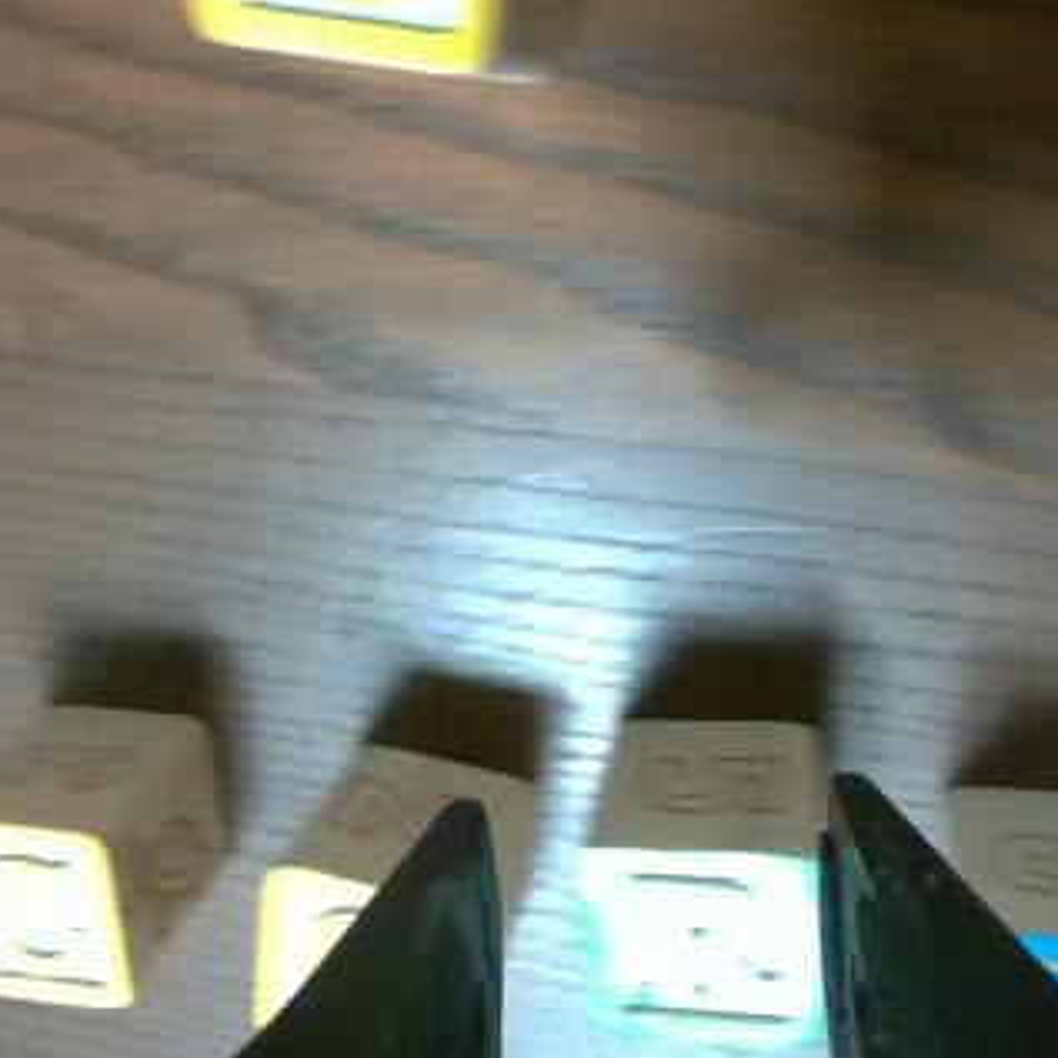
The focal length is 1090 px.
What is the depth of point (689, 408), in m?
0.14
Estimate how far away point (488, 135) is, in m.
0.14
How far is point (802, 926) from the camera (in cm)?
13.1
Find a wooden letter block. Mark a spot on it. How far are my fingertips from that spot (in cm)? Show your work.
Where the fingertips would meet: pixel (627, 880), depth ≈ 9.5 cm
Wooden letter block: pixel (65, 852), depth ≈ 14.5 cm
Forward = object depth - fingertip depth = 14.5 - 9.5 = 5.0 cm
Right of the fingertips ≈ -7.6 cm
Down from the fingertips ≈ 1.5 cm
Straight-line distance = √(forward² + right² + down²) = √(5.0² + (-7.6)² + 1.5²) = 9.2 cm
